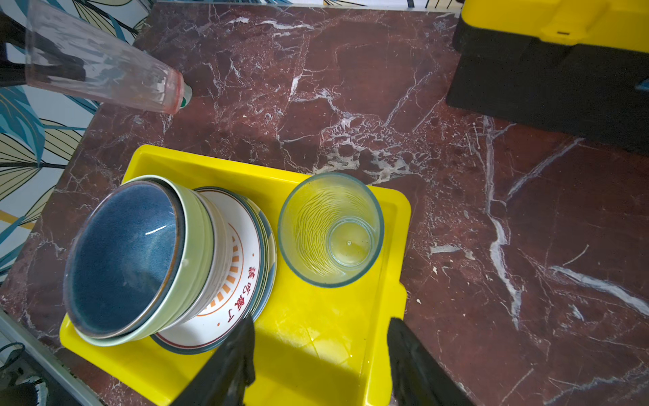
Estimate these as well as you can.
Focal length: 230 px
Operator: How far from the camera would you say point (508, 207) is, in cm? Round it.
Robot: 28
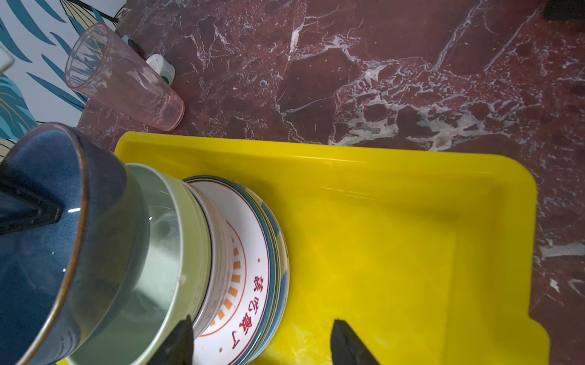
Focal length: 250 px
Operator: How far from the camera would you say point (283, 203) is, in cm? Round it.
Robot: 29
